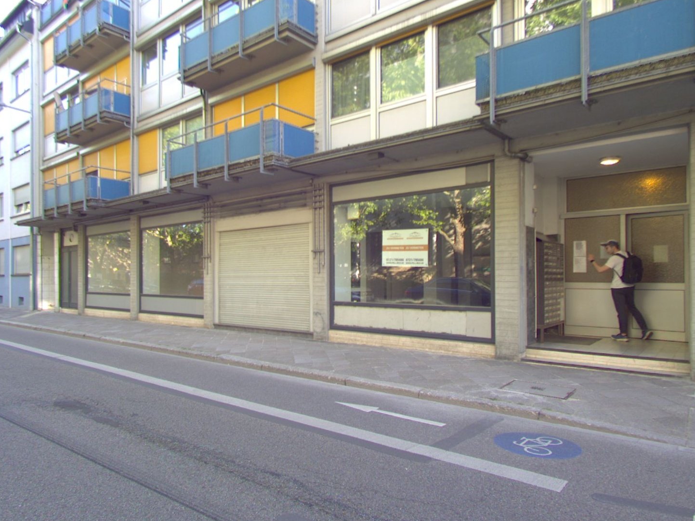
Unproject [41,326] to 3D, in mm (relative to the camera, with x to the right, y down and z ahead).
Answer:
(-10111, 2107, 15017)

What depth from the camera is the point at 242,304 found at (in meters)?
12.2

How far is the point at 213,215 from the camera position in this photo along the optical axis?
12.6 m

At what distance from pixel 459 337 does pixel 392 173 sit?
10.8ft

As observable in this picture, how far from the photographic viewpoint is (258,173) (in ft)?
32.9

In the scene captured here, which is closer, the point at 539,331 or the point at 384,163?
the point at 539,331

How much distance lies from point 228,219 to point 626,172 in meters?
8.87

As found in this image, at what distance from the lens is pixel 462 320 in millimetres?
8675

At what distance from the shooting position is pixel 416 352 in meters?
8.98

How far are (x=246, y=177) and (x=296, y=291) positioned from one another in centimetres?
274

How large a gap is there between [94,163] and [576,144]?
16075 millimetres

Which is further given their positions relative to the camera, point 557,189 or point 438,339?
point 557,189

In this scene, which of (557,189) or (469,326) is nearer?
(469,326)

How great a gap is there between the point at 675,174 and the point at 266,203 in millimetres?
8117

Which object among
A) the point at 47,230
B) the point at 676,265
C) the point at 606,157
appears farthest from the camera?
the point at 47,230

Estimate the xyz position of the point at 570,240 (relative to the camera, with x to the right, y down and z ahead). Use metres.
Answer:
(4.36, -0.38, 9.93)

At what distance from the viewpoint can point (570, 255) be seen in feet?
32.6

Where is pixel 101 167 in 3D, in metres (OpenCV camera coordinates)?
(-8.94, -3.30, 16.81)

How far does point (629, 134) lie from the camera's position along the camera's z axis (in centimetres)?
743

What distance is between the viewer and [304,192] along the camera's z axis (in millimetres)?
10890

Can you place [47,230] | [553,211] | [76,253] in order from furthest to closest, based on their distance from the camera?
1. [47,230]
2. [76,253]
3. [553,211]

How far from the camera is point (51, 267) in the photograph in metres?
20.3

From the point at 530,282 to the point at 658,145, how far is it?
2.73m
